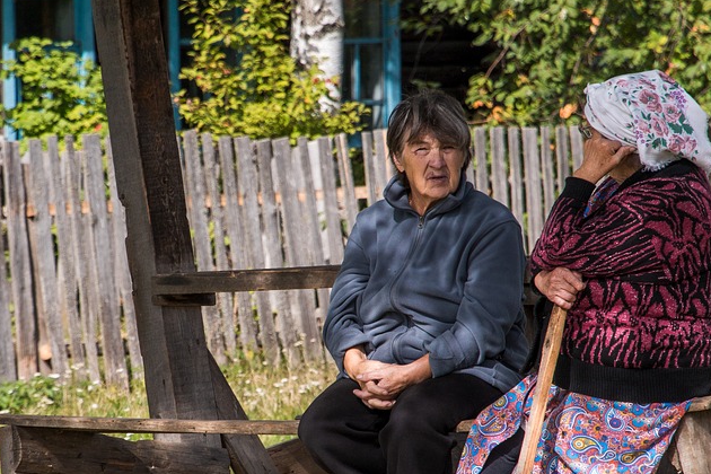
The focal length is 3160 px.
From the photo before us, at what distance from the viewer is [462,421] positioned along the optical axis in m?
9.11

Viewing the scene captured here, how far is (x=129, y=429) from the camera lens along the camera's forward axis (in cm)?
1040

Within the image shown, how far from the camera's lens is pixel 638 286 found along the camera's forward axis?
8564 millimetres

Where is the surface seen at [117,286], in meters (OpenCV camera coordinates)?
(-1.45, 0.30, 19.26)

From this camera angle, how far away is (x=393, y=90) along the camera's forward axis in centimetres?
3047

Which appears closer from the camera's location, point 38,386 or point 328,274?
point 328,274

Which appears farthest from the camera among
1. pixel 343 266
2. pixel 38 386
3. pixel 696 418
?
pixel 38 386

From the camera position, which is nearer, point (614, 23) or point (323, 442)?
point (323, 442)

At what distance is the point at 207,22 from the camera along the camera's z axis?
24.5 metres

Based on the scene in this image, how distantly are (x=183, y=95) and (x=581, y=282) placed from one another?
51.7ft

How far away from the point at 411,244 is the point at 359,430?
611 mm

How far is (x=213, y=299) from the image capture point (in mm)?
11722

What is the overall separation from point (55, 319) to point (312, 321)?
206 centimetres

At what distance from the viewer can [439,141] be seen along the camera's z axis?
9564mm

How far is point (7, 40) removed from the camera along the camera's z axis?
2760 cm

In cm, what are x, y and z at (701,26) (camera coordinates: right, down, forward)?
(257, -157, 2366)

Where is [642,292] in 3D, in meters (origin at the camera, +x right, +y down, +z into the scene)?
(0.77, 0.15, 8.55)

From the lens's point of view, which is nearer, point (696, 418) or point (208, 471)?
point (696, 418)

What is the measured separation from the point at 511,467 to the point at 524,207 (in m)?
14.0

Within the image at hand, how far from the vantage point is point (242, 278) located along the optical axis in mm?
11070

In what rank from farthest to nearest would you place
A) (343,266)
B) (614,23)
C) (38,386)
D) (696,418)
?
(614,23) → (38,386) → (343,266) → (696,418)

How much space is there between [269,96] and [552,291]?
1468 cm

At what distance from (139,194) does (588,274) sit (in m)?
3.16
